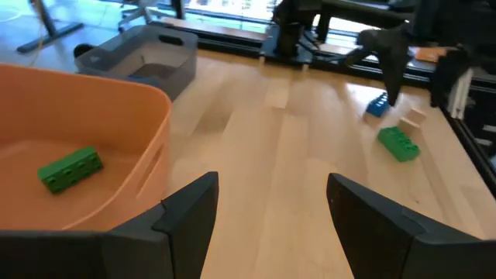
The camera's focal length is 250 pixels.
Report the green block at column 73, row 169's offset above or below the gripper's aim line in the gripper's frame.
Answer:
Shift 8.3 centimetres down.
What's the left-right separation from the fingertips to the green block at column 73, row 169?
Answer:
Close to 23.2 centimetres to the left.
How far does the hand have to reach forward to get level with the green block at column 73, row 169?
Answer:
Something like 18.3 centimetres.
